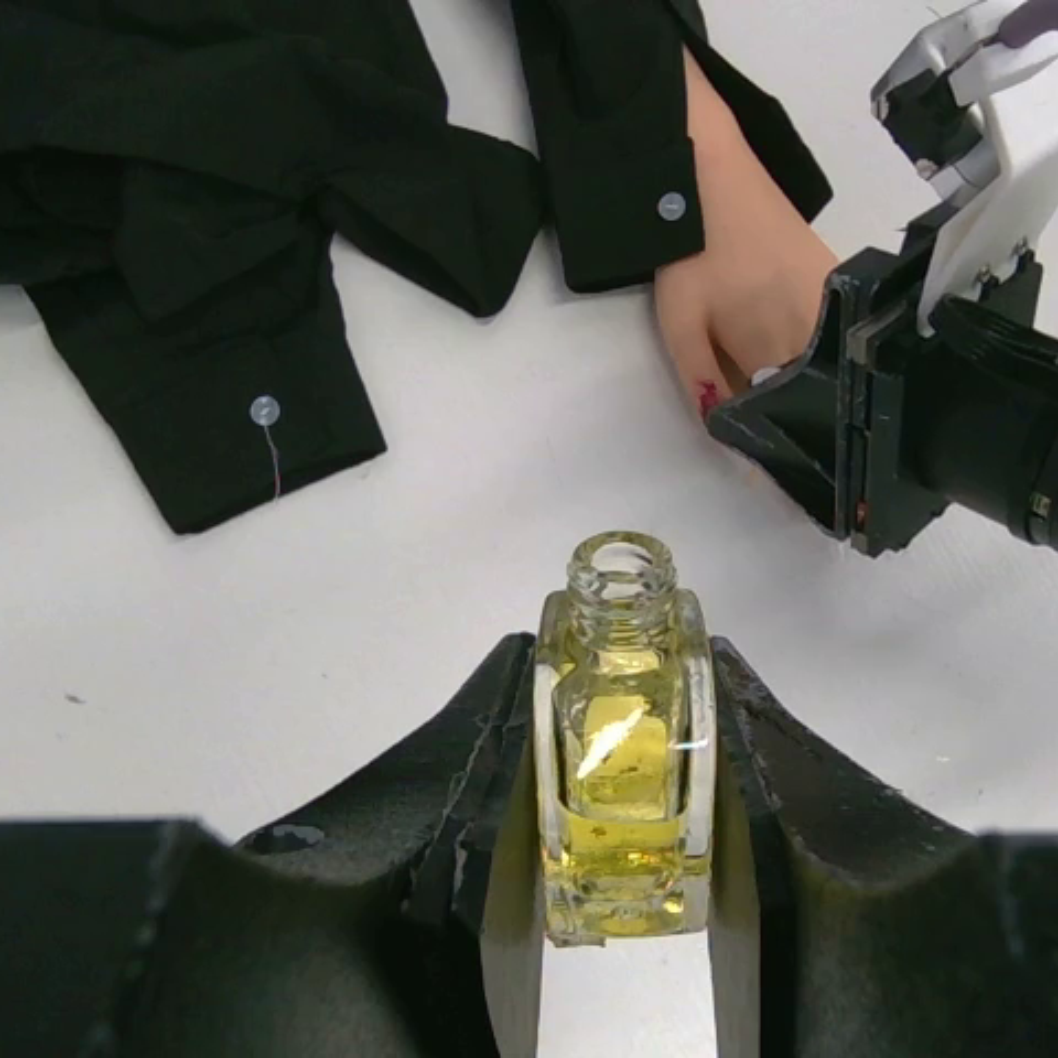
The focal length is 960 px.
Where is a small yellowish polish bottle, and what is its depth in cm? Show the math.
Pixel: (622, 649)
Edges: (624, 532), (624, 935)
Size in the image = 935 - 532 = 403 px
Physical size ~ 5.0 cm
Depth = focal length * physical size / size in the image = 960 * 5.0 / 403 = 11.9 cm
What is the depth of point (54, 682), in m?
0.350
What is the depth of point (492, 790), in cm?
8.7
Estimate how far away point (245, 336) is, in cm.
38.7
